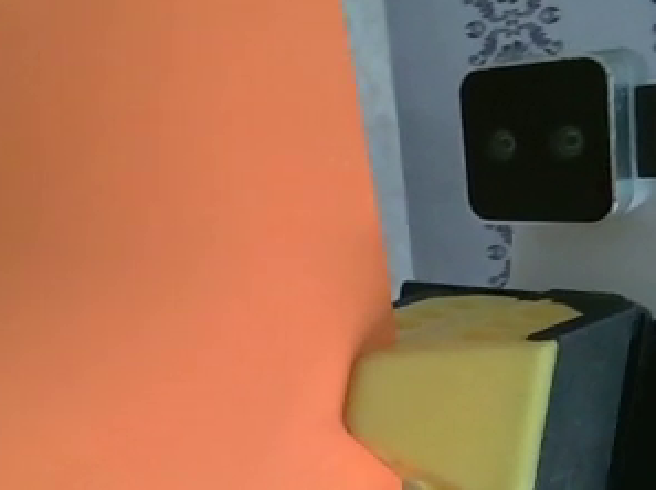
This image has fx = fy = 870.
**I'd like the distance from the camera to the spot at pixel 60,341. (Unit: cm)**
11.5 centimetres

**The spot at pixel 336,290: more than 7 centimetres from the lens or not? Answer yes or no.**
Yes

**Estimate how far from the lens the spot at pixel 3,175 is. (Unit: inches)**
4.4 inches

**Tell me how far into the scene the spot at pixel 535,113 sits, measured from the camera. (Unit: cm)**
21.5 centimetres

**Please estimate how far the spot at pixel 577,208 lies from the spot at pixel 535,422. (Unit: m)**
0.075 metres

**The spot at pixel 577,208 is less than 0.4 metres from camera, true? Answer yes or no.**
Yes

